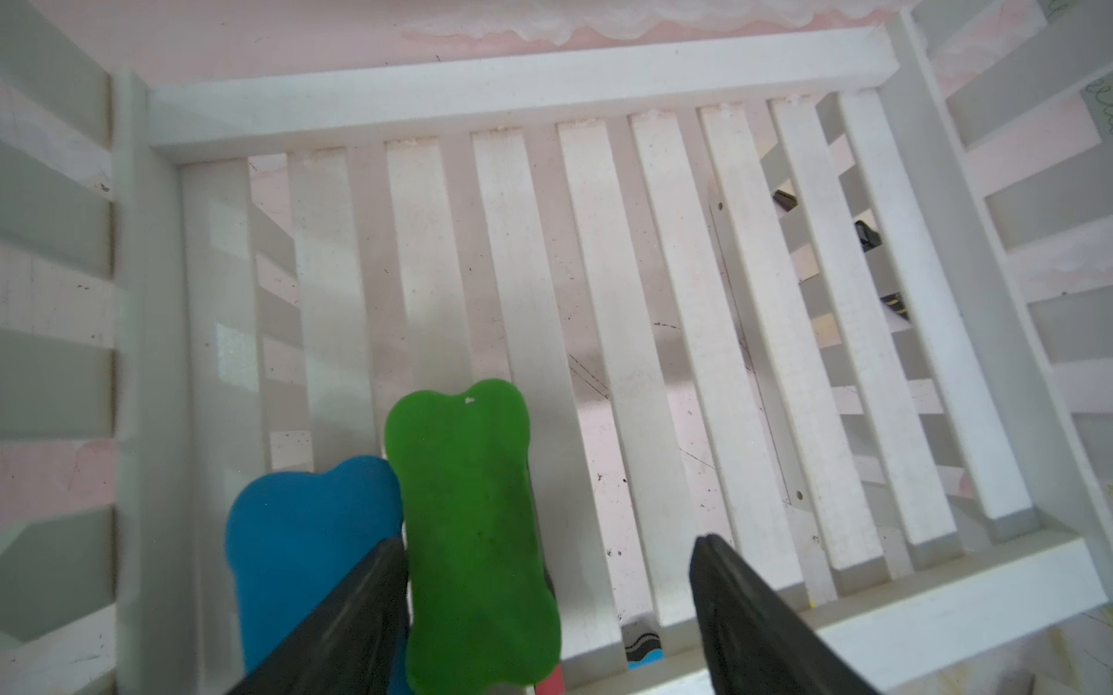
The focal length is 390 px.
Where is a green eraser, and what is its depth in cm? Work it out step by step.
Pixel: (484, 635)
Opposite edges: (407, 544), (536, 532)
Size in the image = sqrt((536 - 407)**2 + (544 - 532)**2) = 130 px
True size ~ 3.2 cm
Depth = focal length * true size / size in the image = 390 * 3.2 / 130 = 9.6 cm
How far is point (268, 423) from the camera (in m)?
0.117
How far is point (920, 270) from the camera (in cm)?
15.3
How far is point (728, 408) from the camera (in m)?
0.132
